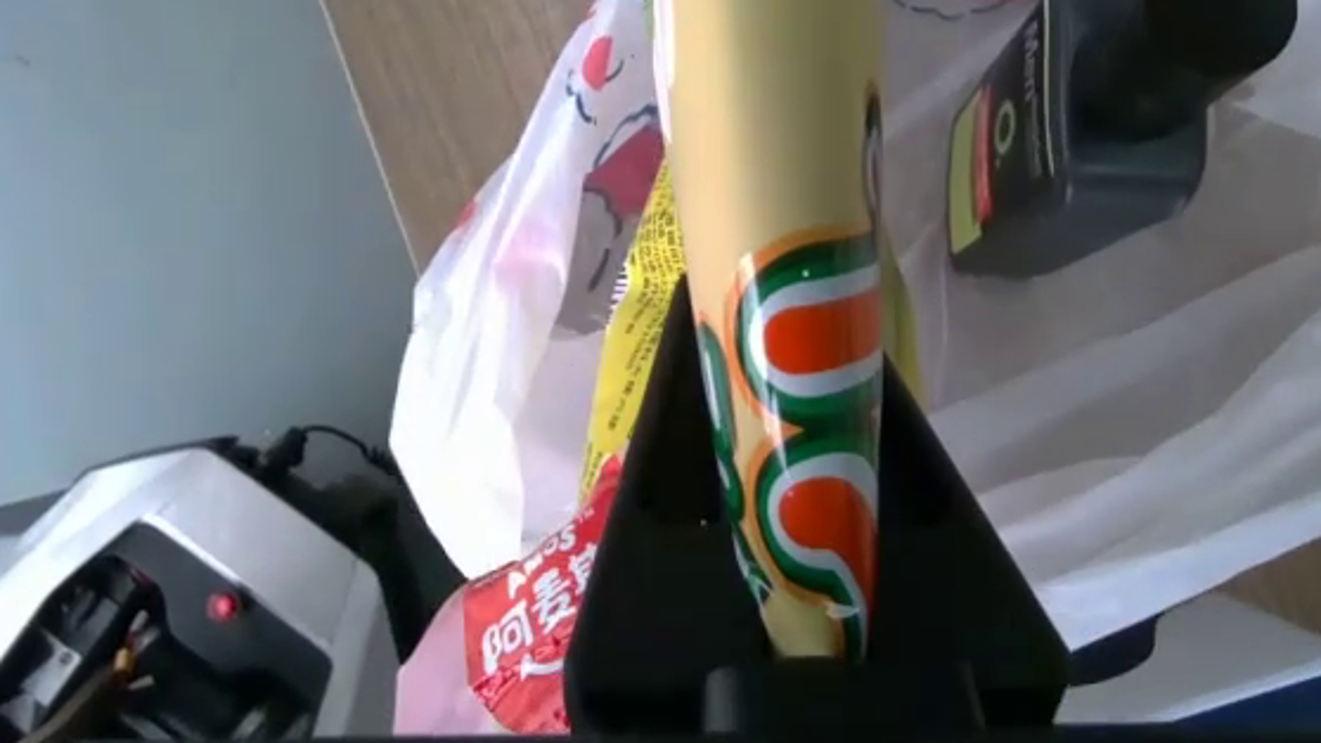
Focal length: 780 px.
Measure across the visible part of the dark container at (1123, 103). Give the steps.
Actual size ~ 6.2 cm
Edges: (1019, 33), (1206, 158)
Apparent size = sqrt((1206 - 1019)**2 + (158 - 33)**2) = 225 px
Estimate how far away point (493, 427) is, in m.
0.185
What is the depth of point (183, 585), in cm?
81.0
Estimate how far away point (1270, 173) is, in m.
0.272
